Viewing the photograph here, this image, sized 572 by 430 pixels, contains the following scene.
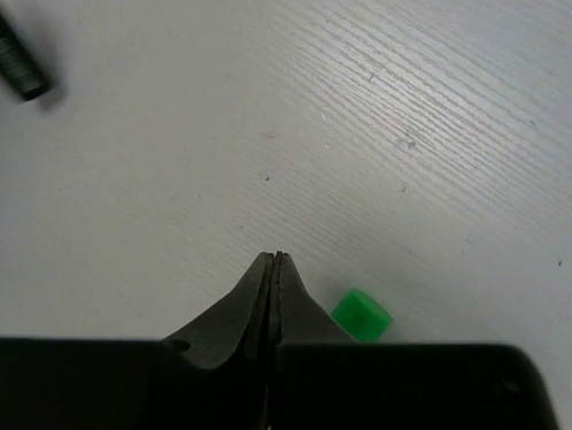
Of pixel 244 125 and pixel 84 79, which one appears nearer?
pixel 244 125

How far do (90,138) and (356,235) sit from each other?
17.3 centimetres

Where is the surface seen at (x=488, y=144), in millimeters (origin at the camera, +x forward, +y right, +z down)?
(219, 100, -35)

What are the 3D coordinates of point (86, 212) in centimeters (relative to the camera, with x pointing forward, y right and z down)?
(28.0, -12.4, -0.2)

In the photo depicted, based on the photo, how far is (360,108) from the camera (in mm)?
234

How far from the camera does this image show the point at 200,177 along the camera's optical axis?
25.9 centimetres

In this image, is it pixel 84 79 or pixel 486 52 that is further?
pixel 84 79

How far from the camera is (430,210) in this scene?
0.746 feet

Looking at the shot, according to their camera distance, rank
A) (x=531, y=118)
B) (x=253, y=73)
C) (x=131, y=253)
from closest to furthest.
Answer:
(x=531, y=118)
(x=253, y=73)
(x=131, y=253)

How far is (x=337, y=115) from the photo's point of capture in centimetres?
23.7

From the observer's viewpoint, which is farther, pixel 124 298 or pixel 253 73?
pixel 124 298

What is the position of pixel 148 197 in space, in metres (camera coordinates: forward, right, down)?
(0.268, -0.081, -0.011)

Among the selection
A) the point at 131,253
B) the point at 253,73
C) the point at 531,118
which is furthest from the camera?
the point at 131,253

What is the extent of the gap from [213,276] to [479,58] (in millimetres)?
182

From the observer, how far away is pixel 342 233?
0.786 ft

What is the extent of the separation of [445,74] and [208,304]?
0.179 meters

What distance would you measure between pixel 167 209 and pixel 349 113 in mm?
119

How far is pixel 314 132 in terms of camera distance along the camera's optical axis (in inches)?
9.49

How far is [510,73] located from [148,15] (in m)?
0.201

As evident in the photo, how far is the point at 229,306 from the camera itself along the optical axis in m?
0.097

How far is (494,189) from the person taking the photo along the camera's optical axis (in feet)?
0.718

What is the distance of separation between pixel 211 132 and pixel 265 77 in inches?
1.71

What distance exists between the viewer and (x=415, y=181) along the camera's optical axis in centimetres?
22.9
